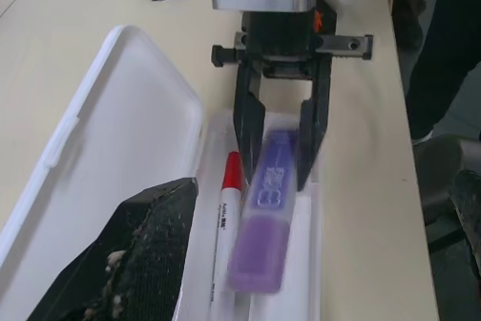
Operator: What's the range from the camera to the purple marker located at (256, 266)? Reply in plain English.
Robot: 18.8 centimeters.
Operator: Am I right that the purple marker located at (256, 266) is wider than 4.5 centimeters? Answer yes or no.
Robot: no
